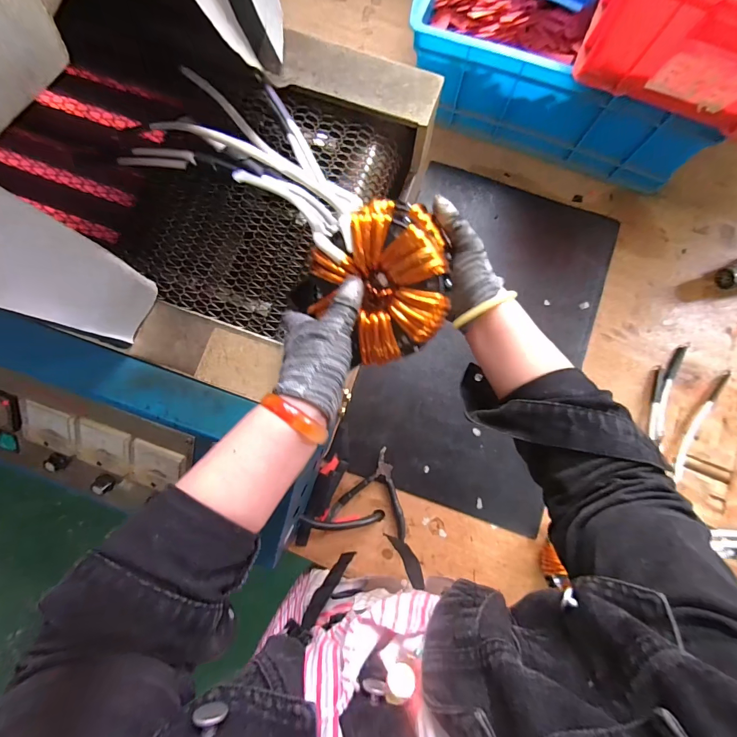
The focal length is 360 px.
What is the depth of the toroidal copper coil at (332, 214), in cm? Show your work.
Edge pixels: (181, 70), (448, 303)
Actual span ≈ 34.3 cm
Apparent span = sqrt((448 - 181)^2 + (303 - 70)^2) = 354 px
Distance from the camera = focal length * actual span / apparent span = 360 * 34.3 / 354 = 34.9 cm
